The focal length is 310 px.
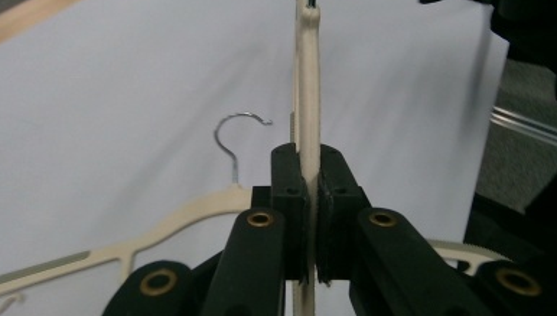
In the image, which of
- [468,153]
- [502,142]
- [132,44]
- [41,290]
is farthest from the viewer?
[502,142]

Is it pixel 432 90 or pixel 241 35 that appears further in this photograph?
pixel 241 35

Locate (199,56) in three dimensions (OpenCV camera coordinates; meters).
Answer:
(-0.086, -0.111, 0.338)

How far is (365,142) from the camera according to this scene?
0.28 m

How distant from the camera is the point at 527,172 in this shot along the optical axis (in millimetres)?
1024

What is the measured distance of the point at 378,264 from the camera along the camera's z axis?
2.45 inches

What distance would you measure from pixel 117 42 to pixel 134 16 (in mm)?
51

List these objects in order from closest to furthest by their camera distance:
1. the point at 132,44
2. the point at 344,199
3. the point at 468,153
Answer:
the point at 344,199
the point at 468,153
the point at 132,44

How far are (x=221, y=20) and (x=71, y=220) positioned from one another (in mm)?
273

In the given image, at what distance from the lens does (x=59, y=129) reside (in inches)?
10.82

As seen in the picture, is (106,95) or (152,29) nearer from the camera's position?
(106,95)

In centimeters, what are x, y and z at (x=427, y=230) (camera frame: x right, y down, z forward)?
(11.1, 5.4, 23.5)

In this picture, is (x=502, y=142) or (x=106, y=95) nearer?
(x=106, y=95)

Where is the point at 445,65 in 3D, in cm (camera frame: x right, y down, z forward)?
(18.1, -10.1, 34.0)

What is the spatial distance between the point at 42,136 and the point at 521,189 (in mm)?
1213

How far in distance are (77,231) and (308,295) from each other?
204mm

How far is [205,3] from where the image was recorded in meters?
0.40

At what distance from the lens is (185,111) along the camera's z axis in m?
0.29

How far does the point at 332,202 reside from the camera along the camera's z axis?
3.11 inches

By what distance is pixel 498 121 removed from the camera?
1.13 m

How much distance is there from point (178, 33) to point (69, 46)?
11.9 cm

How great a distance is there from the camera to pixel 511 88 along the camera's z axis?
3.998 ft

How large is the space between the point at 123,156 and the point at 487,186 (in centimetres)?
107.4
